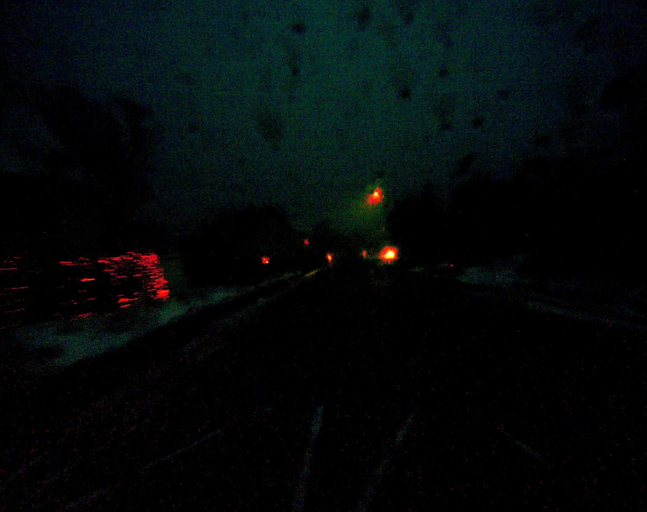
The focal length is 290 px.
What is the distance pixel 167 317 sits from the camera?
801 cm

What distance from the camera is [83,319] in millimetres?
7693

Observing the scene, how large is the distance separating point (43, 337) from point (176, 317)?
9.33 ft

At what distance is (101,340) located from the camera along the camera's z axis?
583 cm

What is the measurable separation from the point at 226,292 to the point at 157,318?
859 cm

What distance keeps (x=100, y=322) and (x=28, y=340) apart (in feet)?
5.42

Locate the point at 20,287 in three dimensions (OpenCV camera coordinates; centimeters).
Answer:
(-682, 70, 626)

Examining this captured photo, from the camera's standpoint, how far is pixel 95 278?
26.4ft

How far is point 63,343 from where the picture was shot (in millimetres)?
5369

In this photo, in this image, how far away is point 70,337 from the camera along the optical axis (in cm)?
556

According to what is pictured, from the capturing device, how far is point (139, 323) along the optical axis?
7185 mm

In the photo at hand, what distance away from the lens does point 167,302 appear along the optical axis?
10049 millimetres

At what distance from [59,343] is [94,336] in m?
0.72

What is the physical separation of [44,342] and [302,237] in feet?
189

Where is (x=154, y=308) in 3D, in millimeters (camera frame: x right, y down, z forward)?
(-4872, 1483, 8017)

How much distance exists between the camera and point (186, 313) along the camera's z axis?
8612mm

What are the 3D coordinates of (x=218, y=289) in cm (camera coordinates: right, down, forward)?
(-657, 205, 1729)
